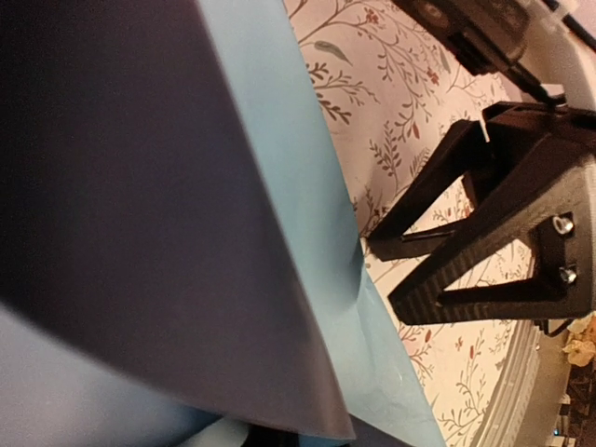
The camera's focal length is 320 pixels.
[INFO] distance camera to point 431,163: 136mm
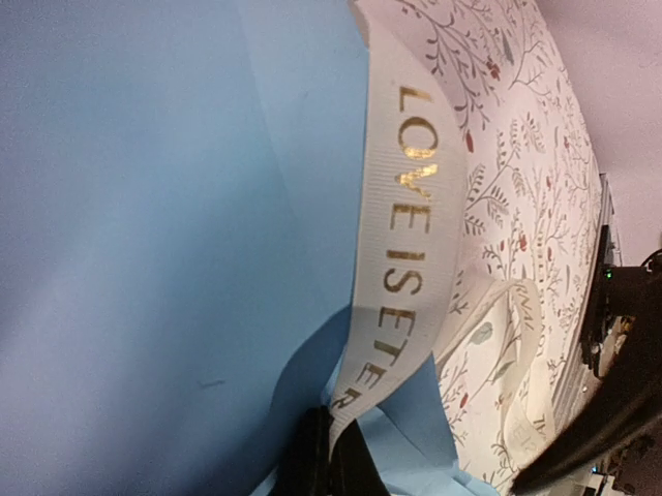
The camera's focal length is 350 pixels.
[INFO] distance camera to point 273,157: 80mm
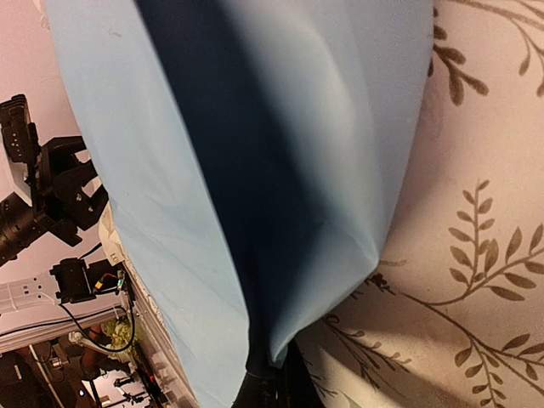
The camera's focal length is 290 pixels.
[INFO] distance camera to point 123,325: 797mm
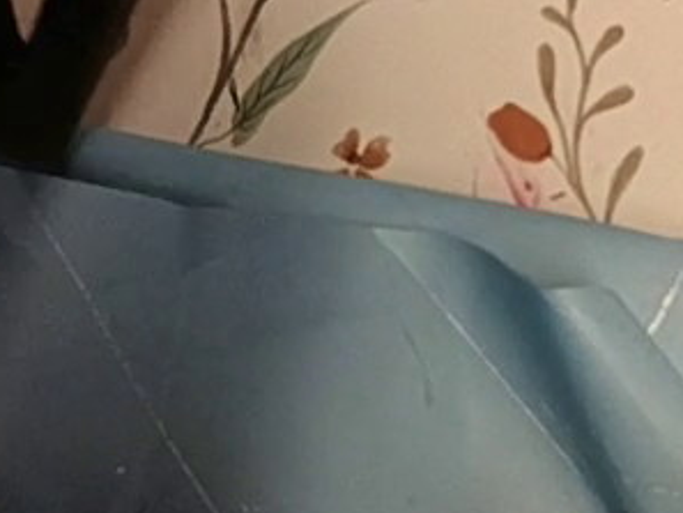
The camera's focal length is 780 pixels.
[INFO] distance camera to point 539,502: 98mm
